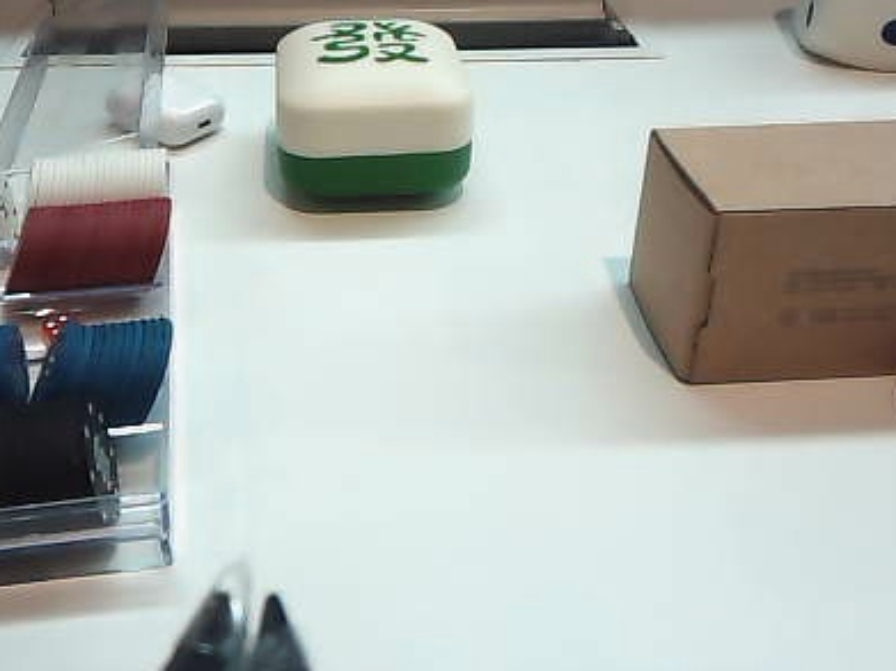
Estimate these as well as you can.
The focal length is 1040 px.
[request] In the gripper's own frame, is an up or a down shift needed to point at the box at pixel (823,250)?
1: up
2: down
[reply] 2
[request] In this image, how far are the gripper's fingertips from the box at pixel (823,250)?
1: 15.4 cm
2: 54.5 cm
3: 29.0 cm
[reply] 3
